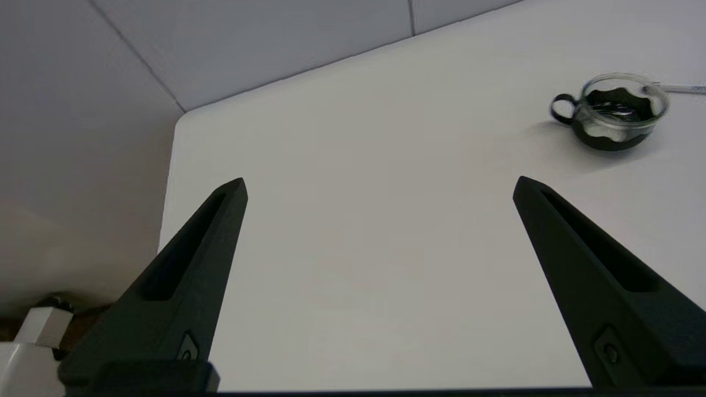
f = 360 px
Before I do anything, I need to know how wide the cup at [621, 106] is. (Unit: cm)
About 7.9cm.
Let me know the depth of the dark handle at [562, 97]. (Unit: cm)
39.0cm from the camera.
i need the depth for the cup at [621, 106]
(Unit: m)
Its depth is about 0.385m.
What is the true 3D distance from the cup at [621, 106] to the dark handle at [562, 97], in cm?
The distance is about 6.3cm.
